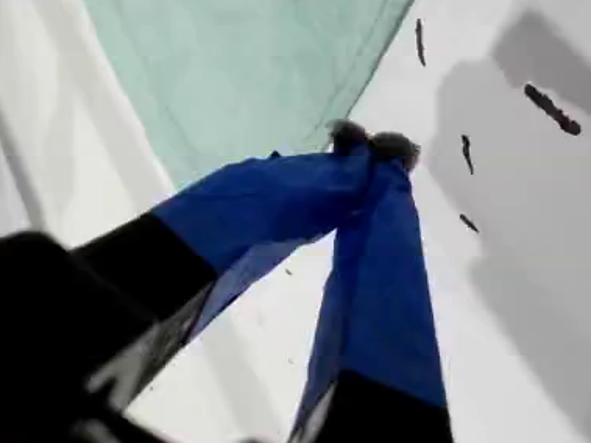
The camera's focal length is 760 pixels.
Out of pixel [77, 78] and pixel [544, 11], closest to the camera is pixel [544, 11].
Out of pixel [211, 353] and pixel [27, 31], closest to the camera is pixel [211, 353].
Out of pixel [467, 222] and pixel [95, 217], closest to the camera is pixel [467, 222].
Relative to the camera, pixel [559, 317] sits at a depth of 17.1 cm.
Pixel [77, 78] and pixel [27, 31] sit about 7.3 cm from each other.
The direct distance between pixel [559, 317] and pixel [467, 222] works out to 3.3 cm.
The direct distance between pixel [544, 11] and pixel [95, 217] works out to 29.3 cm.
